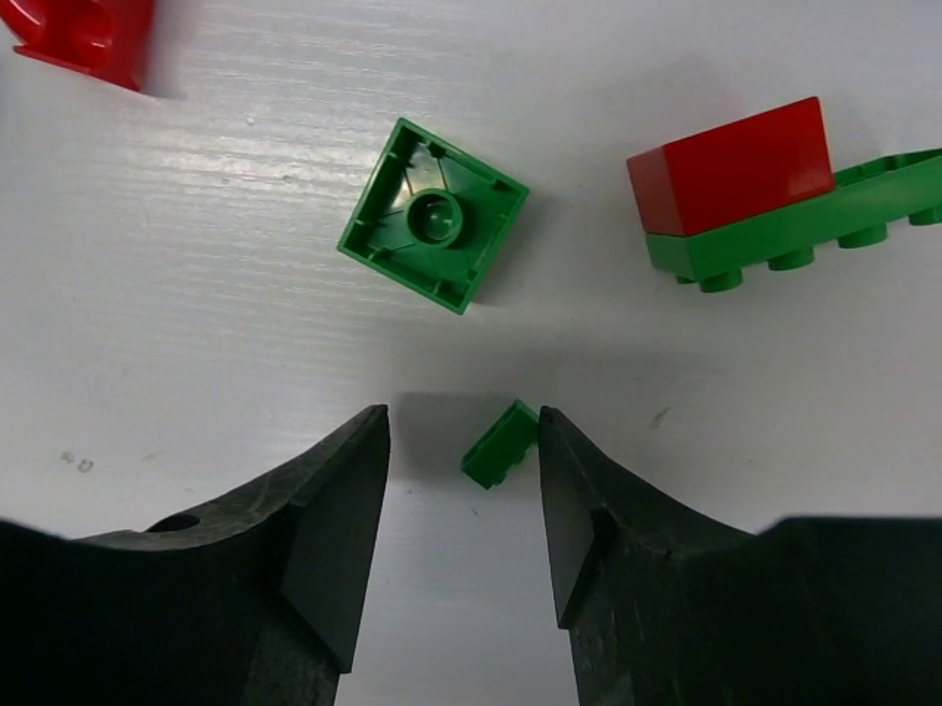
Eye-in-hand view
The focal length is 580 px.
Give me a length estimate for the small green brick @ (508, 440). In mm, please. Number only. 25
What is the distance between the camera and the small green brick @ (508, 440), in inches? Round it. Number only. 6
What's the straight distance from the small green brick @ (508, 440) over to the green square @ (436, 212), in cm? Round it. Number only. 6
